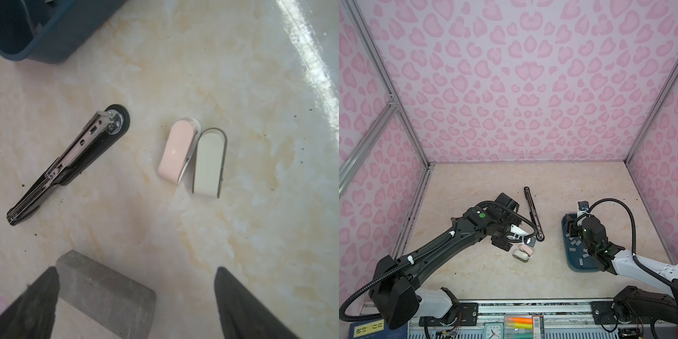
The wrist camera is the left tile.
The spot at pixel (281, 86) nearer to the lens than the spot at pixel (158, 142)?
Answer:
yes
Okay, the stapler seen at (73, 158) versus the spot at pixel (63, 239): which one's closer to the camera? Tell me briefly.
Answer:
Should be the stapler seen at (73, 158).
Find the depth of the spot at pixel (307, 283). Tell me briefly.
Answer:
21.9cm, roughly.
